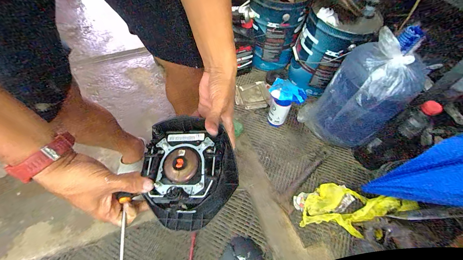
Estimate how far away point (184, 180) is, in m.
0.324
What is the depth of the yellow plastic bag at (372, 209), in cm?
76.1
